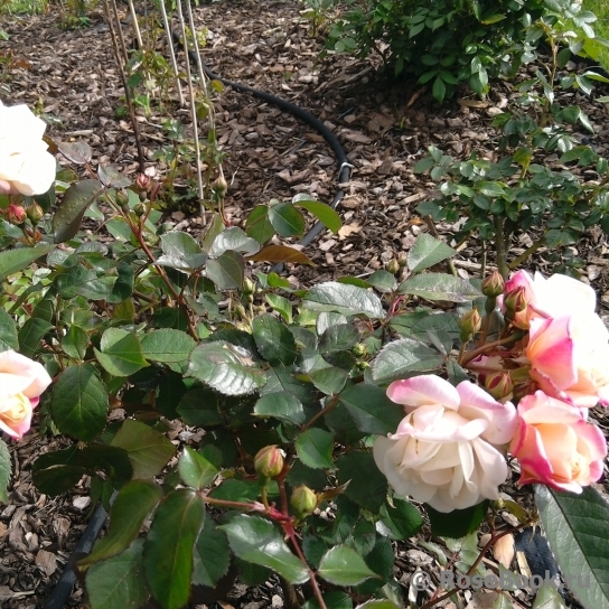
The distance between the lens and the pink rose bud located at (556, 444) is 17 inches.
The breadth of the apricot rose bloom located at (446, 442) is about 3 inches.
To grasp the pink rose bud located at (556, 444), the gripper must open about 2 inches.
